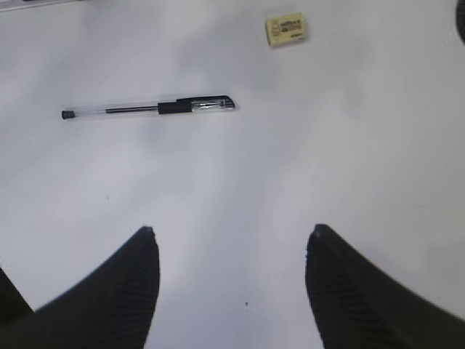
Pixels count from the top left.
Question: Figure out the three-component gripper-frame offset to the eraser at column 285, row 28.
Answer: 2.1 inches to the right / 1.9 inches up / 9.2 inches forward

